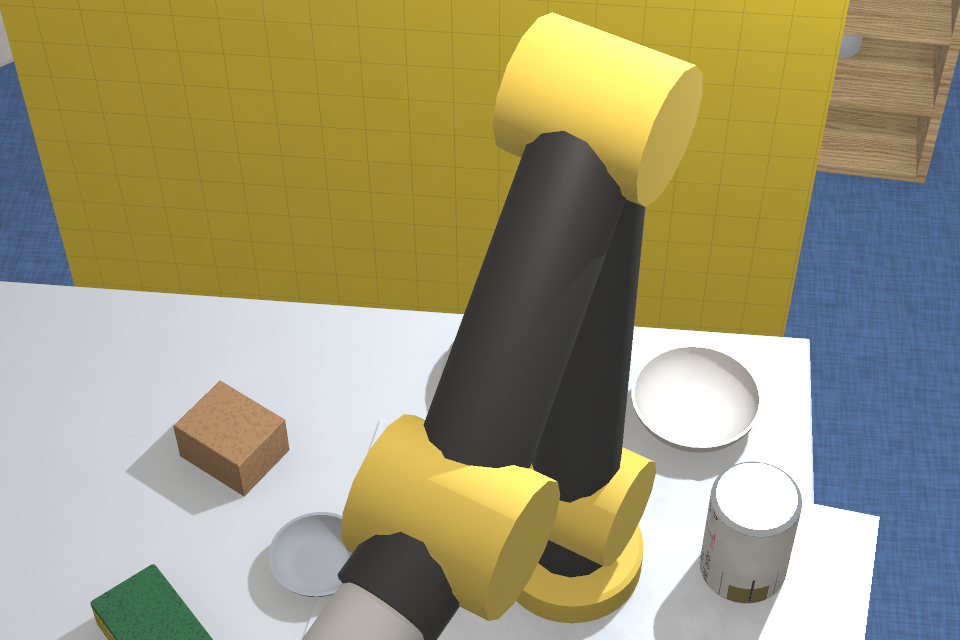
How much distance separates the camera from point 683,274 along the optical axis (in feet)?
6.505

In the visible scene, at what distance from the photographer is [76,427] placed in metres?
1.643

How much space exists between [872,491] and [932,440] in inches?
5.32

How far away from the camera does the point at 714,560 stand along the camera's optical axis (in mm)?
1489

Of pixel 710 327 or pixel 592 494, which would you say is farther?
pixel 710 327

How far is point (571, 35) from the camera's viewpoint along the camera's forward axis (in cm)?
111.4

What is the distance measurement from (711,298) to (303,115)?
1.656ft

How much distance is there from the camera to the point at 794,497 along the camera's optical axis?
1454 millimetres

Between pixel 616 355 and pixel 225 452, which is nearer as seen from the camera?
pixel 616 355

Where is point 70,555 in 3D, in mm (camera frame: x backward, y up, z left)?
(-1554, -204, 355)

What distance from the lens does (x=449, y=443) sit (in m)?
1.075

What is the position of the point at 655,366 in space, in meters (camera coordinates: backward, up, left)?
(-1.654, -0.043, -0.162)

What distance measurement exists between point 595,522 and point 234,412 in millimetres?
371

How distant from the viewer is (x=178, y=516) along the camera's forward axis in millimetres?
1579

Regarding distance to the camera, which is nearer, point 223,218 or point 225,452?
point 225,452

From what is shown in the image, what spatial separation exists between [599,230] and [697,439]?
562 millimetres

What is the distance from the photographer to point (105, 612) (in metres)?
1.476
